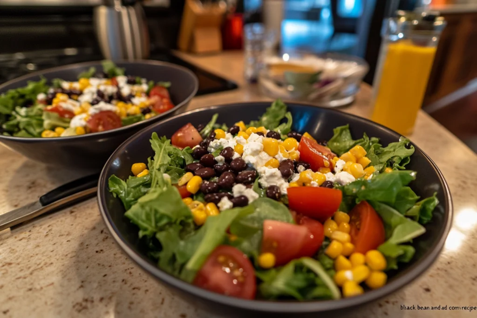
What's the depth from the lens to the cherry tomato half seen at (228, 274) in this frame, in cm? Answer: 24.5 cm
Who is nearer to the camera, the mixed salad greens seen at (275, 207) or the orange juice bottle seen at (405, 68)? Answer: The mixed salad greens
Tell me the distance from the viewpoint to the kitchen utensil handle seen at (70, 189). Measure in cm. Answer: 35.6 cm
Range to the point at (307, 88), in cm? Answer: 57.5 cm
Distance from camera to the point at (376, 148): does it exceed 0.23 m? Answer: Yes
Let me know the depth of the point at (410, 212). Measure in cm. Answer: 28.9 cm
